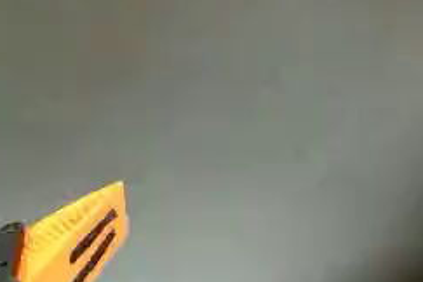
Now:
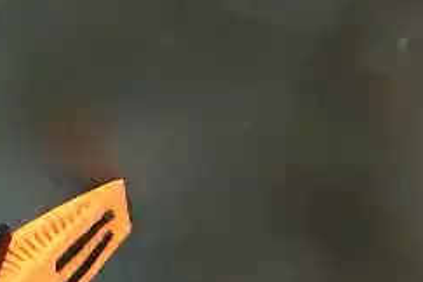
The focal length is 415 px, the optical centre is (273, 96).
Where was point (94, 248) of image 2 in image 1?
on the gripper
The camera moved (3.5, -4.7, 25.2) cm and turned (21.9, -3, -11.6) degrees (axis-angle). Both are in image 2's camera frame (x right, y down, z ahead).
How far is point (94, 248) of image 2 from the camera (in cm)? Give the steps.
In image 1: it moves with the camera, so can't triangulate
Estimated depth ≈ 16.4 cm
